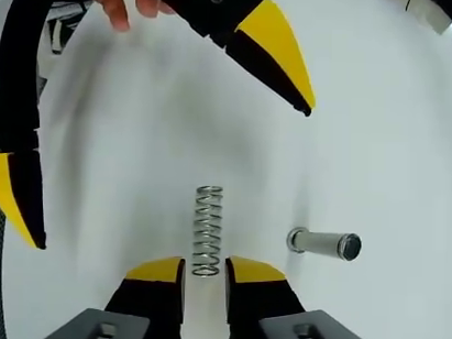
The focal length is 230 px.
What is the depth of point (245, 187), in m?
0.141
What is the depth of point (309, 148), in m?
0.148
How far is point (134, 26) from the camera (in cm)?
18.6
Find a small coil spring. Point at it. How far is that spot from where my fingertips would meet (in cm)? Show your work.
Where the fingertips would meet: pixel (203, 265), depth: about 12.5 cm
Small coil spring: pixel (208, 195), depth: about 13.2 cm
Ahead = object depth - fingertip depth = 13.2 - 12.5 = 0.7 cm
Right of the fingertips: about 0.3 cm
Down from the fingertips: about -4.1 cm
Total distance = sqrt(ahead^2 + right^2 + down^2) = sqrt(0.7^2 + 0.3^2 + (-4.1)^2) = 4.2 cm
